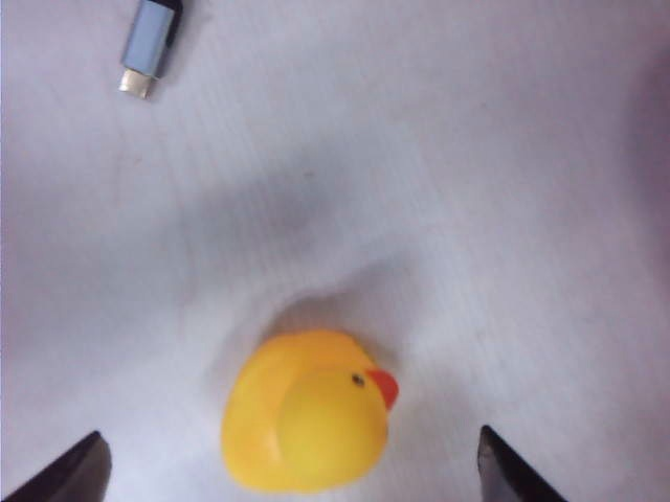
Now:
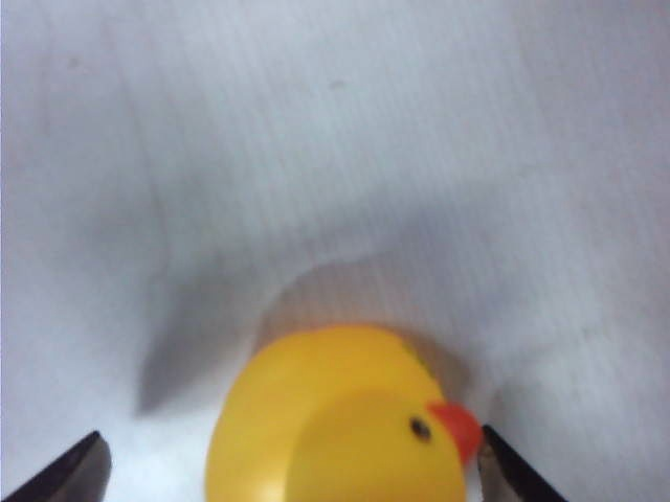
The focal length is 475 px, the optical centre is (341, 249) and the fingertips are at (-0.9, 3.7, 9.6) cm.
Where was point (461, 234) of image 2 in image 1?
[391, 270]
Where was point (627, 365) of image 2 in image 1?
[508, 357]
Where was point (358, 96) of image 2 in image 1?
[322, 181]
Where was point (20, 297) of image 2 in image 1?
[81, 313]
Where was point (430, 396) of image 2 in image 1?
[367, 366]
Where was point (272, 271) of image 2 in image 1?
[266, 297]
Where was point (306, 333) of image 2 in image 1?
[289, 335]
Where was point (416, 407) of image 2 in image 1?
[356, 369]
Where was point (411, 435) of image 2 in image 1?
[353, 383]
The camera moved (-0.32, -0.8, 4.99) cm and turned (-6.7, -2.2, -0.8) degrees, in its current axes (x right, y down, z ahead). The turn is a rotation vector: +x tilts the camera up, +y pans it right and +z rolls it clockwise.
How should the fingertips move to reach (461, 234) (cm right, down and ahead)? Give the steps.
Same point in image 1: (391, 270)
Lens distortion: small
With the camera's turn undone = (391, 270) rotated by (6.7, 2.2, 0.8) degrees = (410, 215)
Shift in x = 410 - 461 = -51 px
Pixels from centre = 410 - 341 = 69 px
Depth = (focal length × move right - pixels from centre × move ahead) / shift = (475 × (-0.32) - 69 × 4.99) / (-51) = (-152 - 344.31) / (-51) = -496.31 / (-51) = 9.7 cm
Right of the camera = (x - centre x) × depth / focal length = (461 - 341) × 9.7 / 475 = 2.5 cm
Down from the camera = (y - centre y) × depth / focal length = (234 - 249) × 9.7 / 475 = -0.3 cm
From the fingertips = (right, down, depth) - fingertips = (2.5, -0.3, 9.7) - (-0.9, 3.7, 9.6) = (3.4, -4.0, 0.1) cm
Would closing now pinch that exact spot? no
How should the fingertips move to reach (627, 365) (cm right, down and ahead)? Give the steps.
Same point in image 1: (508, 357)
Lens distortion: small
With the camera's turn undone = (508, 357) rotated by (6.7, 2.2, 0.8) degrees = (524, 303)
Shift in x = 524 - 627 = -103 px
Pixels from centre = 524 - 341 = 183 px
Depth = (focal length × move right - pixels from centre × move ahead) / shift = (475 × (-0.32) - 183 × 4.99) / (-103) = (-152 - 913.17) / (-103) = -1065.17 / (-103) = 10.3 cm
Right of the camera = (x - centre x) × depth / focal length = (627 - 341) × 10.3 / 475 = 6.2 cm
Down from the camera = (y - centre y) × depth / focal length = (365 - 249) × 10.3 / 475 = 2.5 cm
From the fingertips = (right, down, depth) - fingertips = (6.2, 2.5, 10.3) - (-0.9, 3.7, 9.6) = (7.1, -1.2, 0.7) cm
Would closing now pinch that exact spot? no
